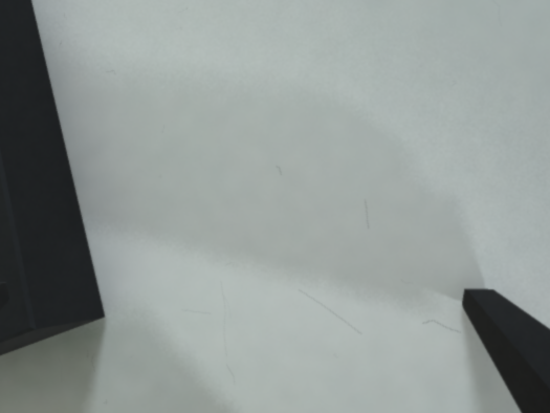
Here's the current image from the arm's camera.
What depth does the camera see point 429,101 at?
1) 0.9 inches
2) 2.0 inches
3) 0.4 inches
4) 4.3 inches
4
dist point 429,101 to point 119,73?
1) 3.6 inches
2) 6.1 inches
1
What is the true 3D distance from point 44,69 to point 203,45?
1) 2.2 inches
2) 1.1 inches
1
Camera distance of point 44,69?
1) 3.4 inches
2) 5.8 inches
2
